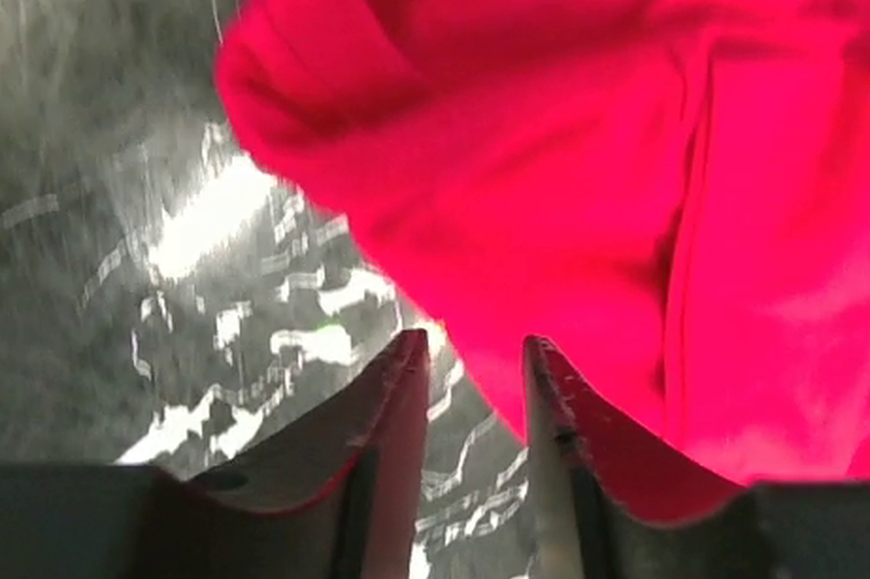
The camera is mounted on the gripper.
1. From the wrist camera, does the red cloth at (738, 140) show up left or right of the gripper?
right
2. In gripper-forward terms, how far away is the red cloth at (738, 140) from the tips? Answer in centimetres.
about 4.9 cm
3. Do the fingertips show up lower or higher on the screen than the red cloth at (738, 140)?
lower
